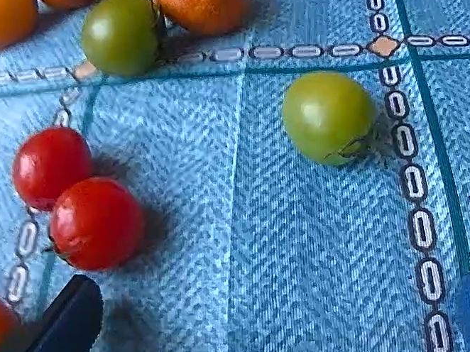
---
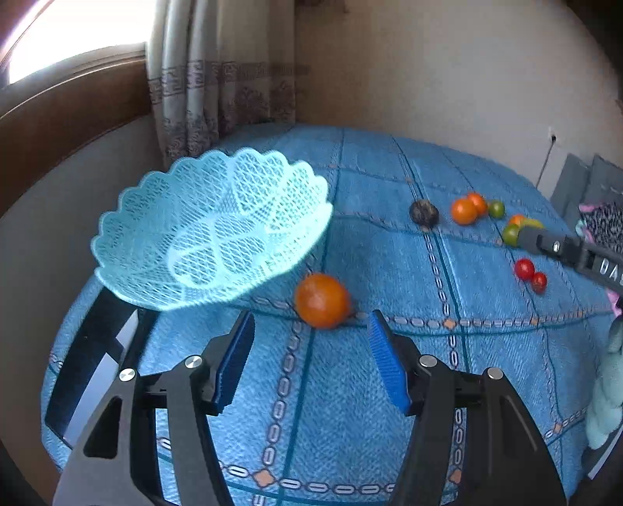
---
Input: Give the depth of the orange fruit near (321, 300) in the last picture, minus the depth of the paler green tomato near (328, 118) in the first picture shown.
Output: 31 mm
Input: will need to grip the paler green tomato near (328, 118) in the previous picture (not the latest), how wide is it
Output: 28 mm
